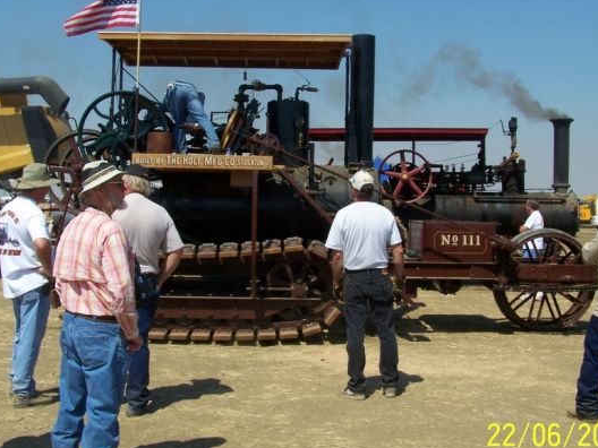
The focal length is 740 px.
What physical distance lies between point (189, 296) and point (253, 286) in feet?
2.25

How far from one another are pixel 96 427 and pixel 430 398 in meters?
2.79

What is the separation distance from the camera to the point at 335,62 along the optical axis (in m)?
9.16

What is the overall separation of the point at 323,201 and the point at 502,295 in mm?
2304

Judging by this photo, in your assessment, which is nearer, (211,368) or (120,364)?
(120,364)

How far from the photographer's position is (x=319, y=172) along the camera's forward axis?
28.3 feet

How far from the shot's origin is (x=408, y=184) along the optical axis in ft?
30.3

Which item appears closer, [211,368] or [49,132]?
[211,368]

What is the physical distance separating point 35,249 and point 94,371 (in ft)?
6.11

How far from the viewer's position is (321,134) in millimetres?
14986

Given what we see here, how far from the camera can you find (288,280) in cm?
795

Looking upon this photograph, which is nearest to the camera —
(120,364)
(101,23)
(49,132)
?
(120,364)

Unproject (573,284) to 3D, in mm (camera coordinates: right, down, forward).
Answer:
(3032, 669, 8160)

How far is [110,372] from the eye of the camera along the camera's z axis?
3636 millimetres

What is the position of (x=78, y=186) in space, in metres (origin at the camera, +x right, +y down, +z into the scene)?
(-2.20, -0.38, 7.45)

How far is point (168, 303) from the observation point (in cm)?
770

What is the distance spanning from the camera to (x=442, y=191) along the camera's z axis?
10.3 metres

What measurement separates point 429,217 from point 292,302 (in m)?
2.76

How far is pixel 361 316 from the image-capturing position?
557cm

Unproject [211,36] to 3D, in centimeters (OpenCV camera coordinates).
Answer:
(-96, -204, 813)

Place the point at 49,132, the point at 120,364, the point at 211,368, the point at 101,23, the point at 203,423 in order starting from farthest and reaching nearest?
the point at 49,132
the point at 101,23
the point at 211,368
the point at 203,423
the point at 120,364

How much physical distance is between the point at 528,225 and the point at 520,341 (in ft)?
8.15

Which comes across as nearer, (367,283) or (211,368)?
(367,283)
